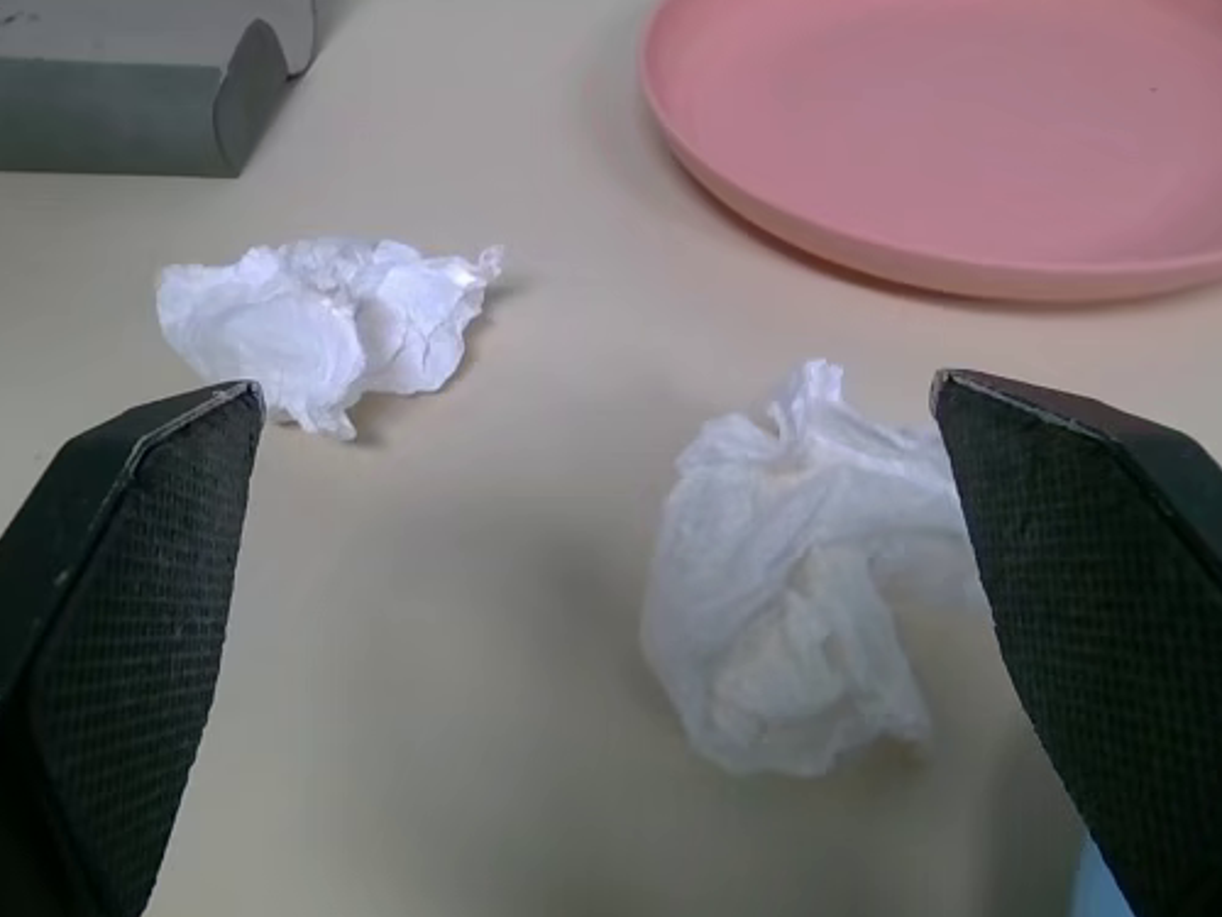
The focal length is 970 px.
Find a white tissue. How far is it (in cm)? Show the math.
Pixel: (326, 324)
Edges: (162, 328), (462, 345)
Apparent size = √((462 − 162)² + (345 − 328)²) = 300 px
True size ≈ 6.9 cm
Depth = focal length × true size ÷ apparent size = 970 × 6.9 ÷ 300 = 22.3 cm
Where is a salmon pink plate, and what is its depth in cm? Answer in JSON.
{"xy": [1010, 106], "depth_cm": 28.5}
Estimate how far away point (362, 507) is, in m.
0.205
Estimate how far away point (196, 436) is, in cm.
8.4
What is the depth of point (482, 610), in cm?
18.5
